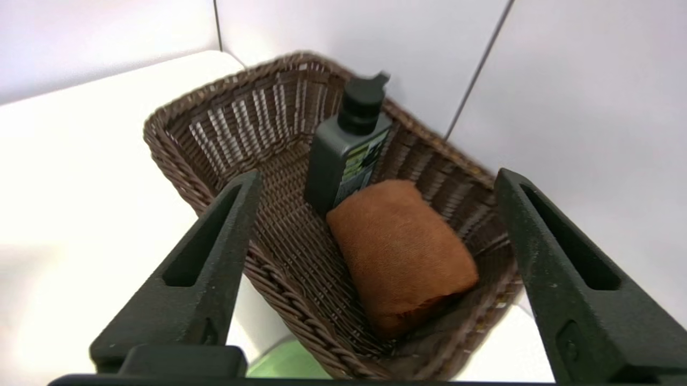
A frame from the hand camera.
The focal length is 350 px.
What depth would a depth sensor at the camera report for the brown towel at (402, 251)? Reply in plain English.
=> The camera depth at the brown towel at (402, 251) is 25.5 cm.
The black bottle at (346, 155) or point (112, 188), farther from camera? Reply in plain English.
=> In this photo, of the black bottle at (346, 155) and point (112, 188), the more distant one is point (112, 188).
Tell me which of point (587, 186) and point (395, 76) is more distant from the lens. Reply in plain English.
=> Between point (587, 186) and point (395, 76), the more distant from the lens is point (395, 76).
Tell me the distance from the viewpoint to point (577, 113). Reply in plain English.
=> From the viewpoint of this photo, point (577, 113) is 22.3 cm away.
